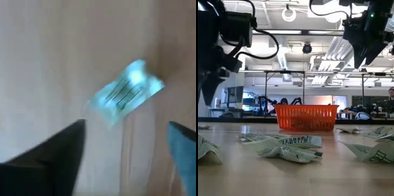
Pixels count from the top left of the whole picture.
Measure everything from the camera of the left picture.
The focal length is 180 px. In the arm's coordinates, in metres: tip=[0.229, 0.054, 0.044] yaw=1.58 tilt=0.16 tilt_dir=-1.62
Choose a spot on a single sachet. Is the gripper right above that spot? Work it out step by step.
Single sachet: pixel (126, 92)
Where the gripper would land: (133, 102)
Gap right in the image ≈ -0.007 m
Gap up in the image ≈ 0.009 m
Image right, in the arm's axes = (cos(yaw), sin(yaw)) = (cos(1.58), sin(1.58)) = (-0.009, 1.000)
Image up, in the arm's axes = (-sin(yaw), cos(yaw)) = (-1.000, -0.009)
Move = gap right × image right + gap up × image up = -0.007 × (-0.009, 1.000) + 0.009 × (-1.000, -0.009) = (-0.009, -0.007) m
Target = tip + move = (0.229, 0.054) + (-0.009, -0.007) = (0.220, 0.047) m
Distance to move = √((-0.009)² + (-0.007)²) = 0.011 m
Lined up (within 0.02 m)? 0.011 < 0.02, so yes
